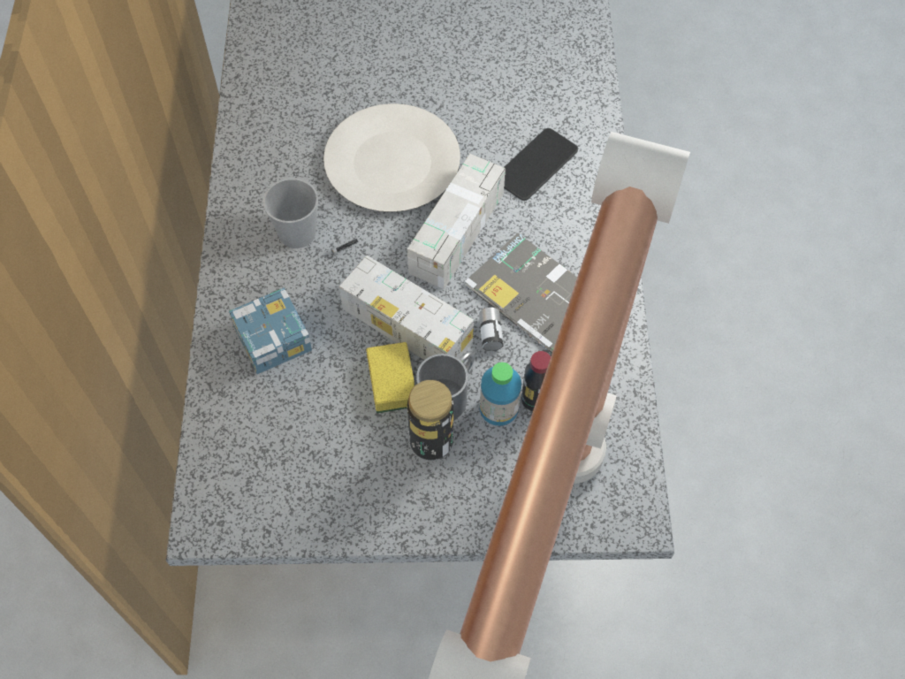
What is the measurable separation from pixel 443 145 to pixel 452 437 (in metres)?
0.563

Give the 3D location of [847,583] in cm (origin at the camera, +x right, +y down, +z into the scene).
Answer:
(80.8, 50.0, 224.4)

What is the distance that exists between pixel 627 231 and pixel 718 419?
1422 mm

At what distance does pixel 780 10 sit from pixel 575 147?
56.45 inches

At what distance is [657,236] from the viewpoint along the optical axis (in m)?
2.663

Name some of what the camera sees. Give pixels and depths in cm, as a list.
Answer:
- cup [292,208]: 182.8 cm
- box [456,221]: 176.2 cm

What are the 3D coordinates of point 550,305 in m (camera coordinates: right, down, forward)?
(0.156, -0.054, 1.757)

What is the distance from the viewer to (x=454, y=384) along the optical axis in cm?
169.6

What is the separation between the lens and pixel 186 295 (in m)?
2.174

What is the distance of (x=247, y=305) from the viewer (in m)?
1.707

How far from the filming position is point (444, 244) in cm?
174.0

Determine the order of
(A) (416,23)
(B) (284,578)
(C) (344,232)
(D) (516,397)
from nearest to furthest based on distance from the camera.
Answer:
(D) (516,397) → (C) (344,232) → (A) (416,23) → (B) (284,578)

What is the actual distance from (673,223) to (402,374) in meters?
1.233

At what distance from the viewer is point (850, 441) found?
94.46 inches

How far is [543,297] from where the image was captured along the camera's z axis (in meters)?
1.765

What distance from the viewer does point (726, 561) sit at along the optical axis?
2265 mm

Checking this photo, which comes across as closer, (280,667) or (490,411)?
(490,411)

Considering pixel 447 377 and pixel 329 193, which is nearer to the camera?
pixel 447 377
